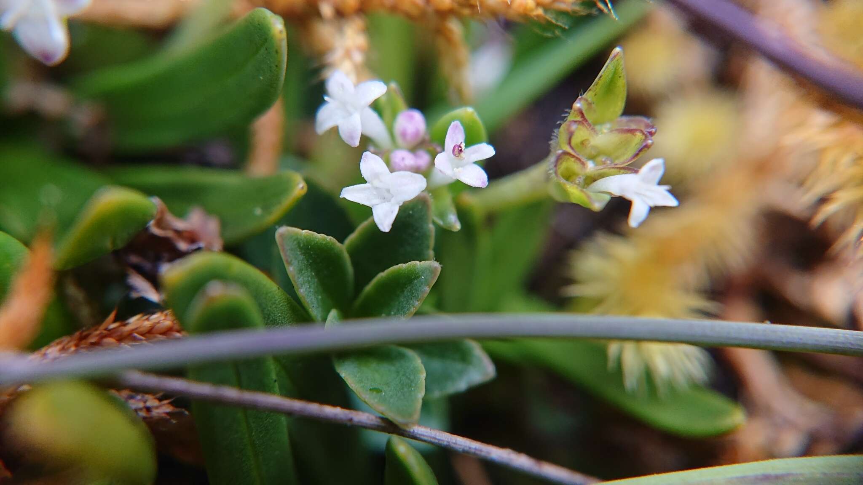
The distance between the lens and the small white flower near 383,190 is 0.035 metres.
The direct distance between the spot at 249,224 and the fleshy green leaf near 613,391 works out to 0.026 metres.
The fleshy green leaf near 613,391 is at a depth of 0.047 metres.
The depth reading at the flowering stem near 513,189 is 0.044 metres.
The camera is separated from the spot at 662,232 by 0.053 metres.
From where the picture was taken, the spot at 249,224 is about 0.039 metres away.
